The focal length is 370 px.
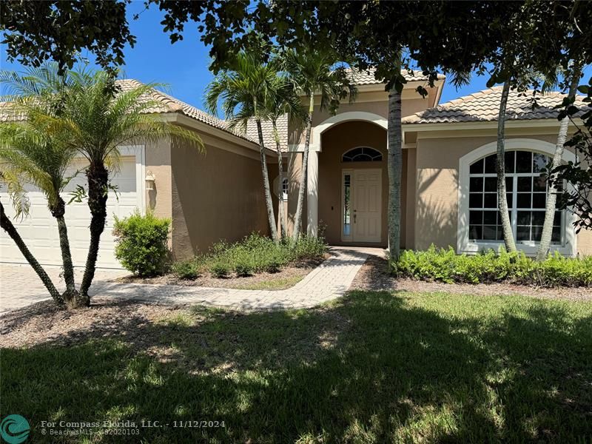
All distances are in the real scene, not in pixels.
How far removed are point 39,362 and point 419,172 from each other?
9368 millimetres

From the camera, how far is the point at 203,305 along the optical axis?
6.38 meters

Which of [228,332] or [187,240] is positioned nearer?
[228,332]

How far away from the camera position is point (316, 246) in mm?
11172

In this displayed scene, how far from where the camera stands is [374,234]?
15266 mm

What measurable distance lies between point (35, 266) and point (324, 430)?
501cm

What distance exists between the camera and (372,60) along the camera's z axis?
3.76 metres

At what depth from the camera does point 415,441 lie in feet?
8.79

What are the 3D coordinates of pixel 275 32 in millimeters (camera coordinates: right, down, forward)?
(-194, -1808, 3490)

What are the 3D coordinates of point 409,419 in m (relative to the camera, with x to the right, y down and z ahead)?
(0.91, 1.57, 2.93)

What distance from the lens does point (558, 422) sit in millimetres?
2854

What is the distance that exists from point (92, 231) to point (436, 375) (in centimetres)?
518

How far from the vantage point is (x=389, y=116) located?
8.53 meters

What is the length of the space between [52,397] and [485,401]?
378 centimetres

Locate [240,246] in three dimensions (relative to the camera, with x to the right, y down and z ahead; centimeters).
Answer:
(-161, 72, 1057)

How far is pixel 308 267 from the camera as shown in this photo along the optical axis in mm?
10148

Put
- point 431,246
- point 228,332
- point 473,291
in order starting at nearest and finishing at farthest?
1. point 228,332
2. point 473,291
3. point 431,246

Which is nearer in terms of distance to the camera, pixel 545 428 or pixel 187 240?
pixel 545 428

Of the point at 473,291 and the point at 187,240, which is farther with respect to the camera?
the point at 187,240

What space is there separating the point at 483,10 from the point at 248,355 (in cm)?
409

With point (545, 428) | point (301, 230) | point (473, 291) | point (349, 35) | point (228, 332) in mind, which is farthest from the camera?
point (301, 230)

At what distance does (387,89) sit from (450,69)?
946 millimetres

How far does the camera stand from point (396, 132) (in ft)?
27.6
